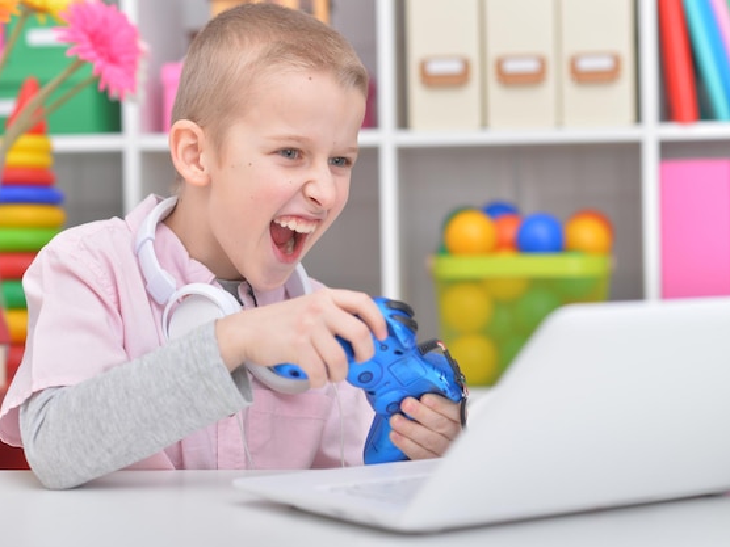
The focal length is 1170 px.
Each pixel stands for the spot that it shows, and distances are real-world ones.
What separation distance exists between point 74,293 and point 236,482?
0.33 metres

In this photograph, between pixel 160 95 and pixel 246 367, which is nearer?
pixel 246 367

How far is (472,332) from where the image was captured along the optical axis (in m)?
2.29

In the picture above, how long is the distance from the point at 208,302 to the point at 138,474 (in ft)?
0.59

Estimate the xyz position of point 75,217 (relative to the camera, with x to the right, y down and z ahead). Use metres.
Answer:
(-0.65, -0.13, 2.65)

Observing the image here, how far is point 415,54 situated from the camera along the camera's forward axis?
224cm

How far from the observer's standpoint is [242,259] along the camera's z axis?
109cm

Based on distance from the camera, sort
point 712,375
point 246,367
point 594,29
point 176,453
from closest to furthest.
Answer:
1. point 712,375
2. point 246,367
3. point 176,453
4. point 594,29

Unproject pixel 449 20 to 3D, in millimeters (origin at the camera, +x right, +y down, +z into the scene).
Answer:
(160, -480, 2223)

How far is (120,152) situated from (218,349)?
76.5 inches

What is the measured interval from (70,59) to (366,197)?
0.72 metres

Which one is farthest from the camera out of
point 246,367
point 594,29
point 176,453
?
point 594,29

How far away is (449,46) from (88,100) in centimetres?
73

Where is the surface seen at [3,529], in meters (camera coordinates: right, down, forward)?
(-0.19, 0.13, 0.61)

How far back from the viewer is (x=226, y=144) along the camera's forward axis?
3.54ft

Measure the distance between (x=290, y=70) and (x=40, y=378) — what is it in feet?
1.20

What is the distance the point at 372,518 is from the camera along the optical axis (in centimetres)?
56

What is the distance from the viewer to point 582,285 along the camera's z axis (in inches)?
89.0

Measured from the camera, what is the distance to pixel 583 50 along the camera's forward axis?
220 cm

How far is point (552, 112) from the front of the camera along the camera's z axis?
222 centimetres

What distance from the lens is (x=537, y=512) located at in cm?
58

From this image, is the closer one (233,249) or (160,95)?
(233,249)

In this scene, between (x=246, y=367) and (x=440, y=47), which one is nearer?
(x=246, y=367)
